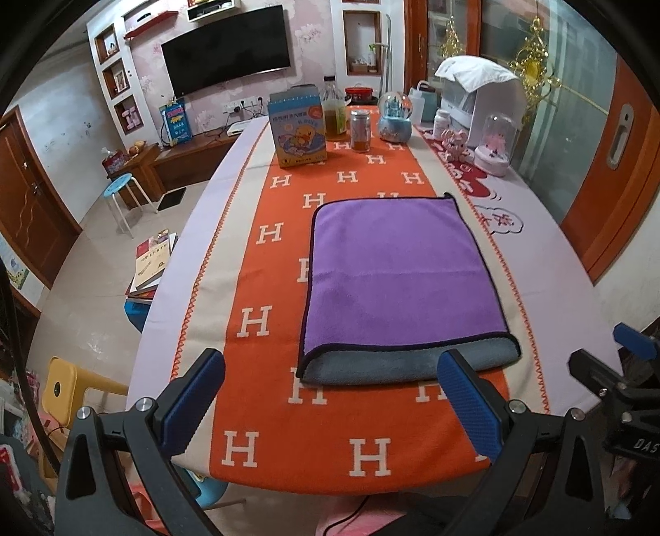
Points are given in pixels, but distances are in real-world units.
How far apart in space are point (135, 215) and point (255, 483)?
8.622ft

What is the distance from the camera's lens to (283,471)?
0.726ft

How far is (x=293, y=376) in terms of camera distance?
0.959ft

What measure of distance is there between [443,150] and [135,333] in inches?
68.29

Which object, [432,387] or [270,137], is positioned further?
[270,137]

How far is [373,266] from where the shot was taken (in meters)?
0.376

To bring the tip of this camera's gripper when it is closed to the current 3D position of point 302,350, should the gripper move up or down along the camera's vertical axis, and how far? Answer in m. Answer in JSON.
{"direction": "down", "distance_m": 0.054}

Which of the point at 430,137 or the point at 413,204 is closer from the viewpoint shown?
the point at 413,204

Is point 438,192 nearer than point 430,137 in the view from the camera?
Yes

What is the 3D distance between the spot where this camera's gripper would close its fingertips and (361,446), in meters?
0.188

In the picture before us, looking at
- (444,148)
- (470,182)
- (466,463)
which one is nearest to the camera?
(466,463)

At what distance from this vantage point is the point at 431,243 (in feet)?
1.298

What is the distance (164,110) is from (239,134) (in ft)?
3.062

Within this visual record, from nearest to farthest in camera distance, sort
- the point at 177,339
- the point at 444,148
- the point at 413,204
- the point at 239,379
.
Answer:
the point at 239,379, the point at 177,339, the point at 413,204, the point at 444,148

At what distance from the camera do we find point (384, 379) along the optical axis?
0.889ft

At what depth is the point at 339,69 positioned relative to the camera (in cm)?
154.8

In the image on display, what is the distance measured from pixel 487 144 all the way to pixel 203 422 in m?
0.834

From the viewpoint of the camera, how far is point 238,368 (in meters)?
0.300

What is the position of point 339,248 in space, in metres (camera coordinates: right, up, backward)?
(0.018, 0.049, -0.397)

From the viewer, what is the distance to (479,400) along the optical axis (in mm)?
70

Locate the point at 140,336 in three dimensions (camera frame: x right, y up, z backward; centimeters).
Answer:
(-110.5, -33.5, -116.1)

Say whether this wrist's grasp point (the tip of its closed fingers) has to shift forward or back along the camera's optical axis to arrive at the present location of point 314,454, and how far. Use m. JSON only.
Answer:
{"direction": "forward", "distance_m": 0.103}

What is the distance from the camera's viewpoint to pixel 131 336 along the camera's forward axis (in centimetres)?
116.1

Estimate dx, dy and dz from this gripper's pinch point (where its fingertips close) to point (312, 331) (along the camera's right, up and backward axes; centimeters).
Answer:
(-2.0, -3.1, -18.8)

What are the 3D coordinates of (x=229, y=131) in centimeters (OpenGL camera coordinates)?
(-85.1, 127.4, -179.9)

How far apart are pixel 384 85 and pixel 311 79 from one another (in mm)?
625

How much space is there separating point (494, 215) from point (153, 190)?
2580mm
